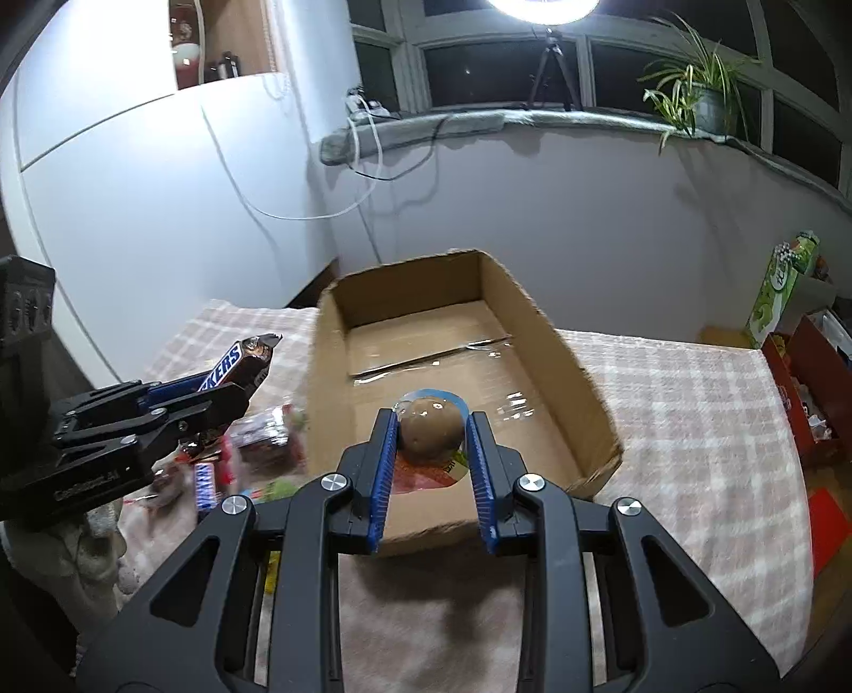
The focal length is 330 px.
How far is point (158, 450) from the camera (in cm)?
10.0
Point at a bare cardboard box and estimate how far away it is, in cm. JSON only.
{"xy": [412, 311], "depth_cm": 35.4}
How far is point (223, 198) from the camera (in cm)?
47.4
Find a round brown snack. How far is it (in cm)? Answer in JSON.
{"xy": [430, 422], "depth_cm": 11.7}
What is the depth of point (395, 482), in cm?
11.5
